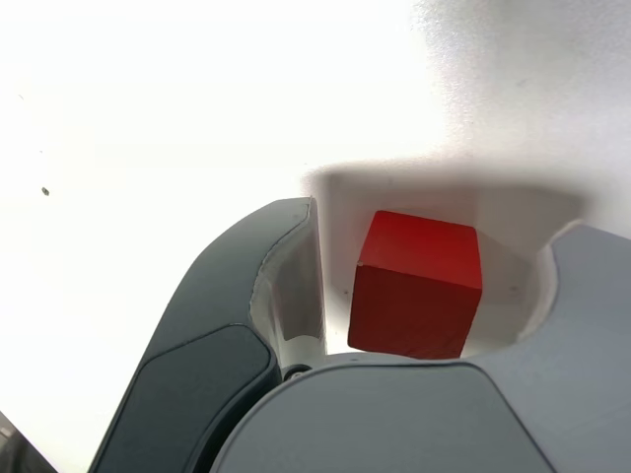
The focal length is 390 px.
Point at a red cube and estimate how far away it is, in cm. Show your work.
Location: (417, 293)
Opposite edges: (355, 278), (480, 296)
Span in the image = sqrt((480 - 355)^2 + (296 - 278)^2) = 126 px
Actual span ≈ 4.0 cm
Distance = focal length * actual span / span in the image = 390 * 4.0 / 126 = 12.4 cm
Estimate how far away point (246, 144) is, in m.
0.159
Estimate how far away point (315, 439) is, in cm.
5.2
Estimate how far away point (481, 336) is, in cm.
17.5
